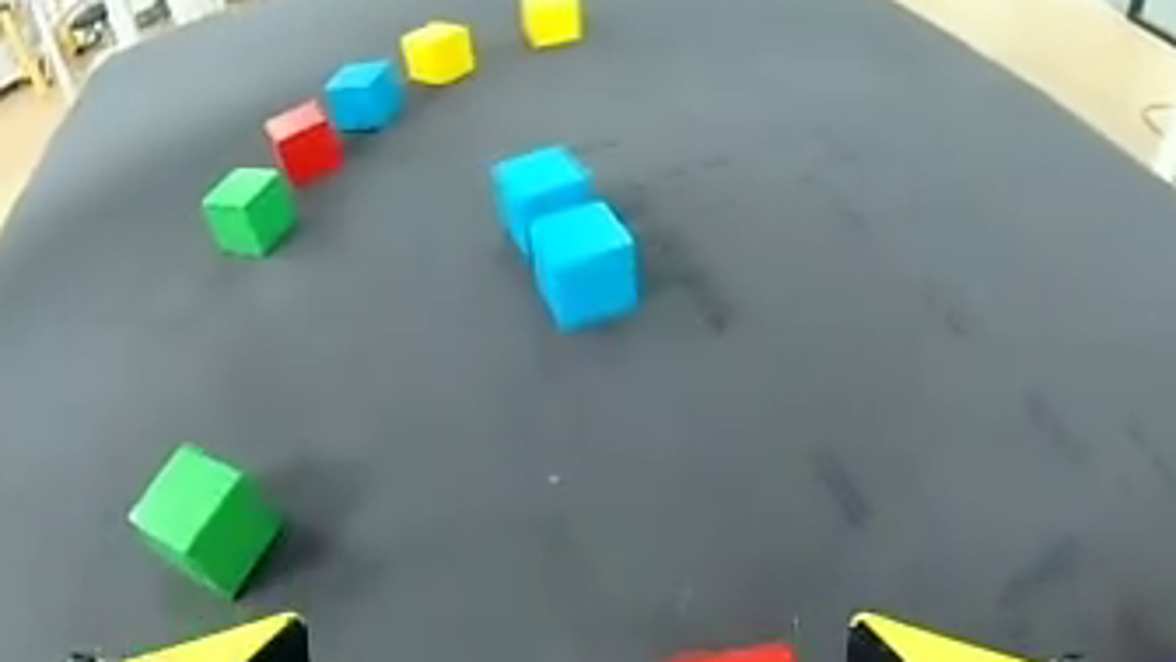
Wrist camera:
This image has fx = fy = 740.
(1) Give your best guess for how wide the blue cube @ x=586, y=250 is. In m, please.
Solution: 0.03
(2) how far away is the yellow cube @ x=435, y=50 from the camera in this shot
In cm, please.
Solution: 41
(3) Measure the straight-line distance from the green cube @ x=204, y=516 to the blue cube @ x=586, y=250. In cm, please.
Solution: 15
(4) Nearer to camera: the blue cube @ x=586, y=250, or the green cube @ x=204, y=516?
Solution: green cube
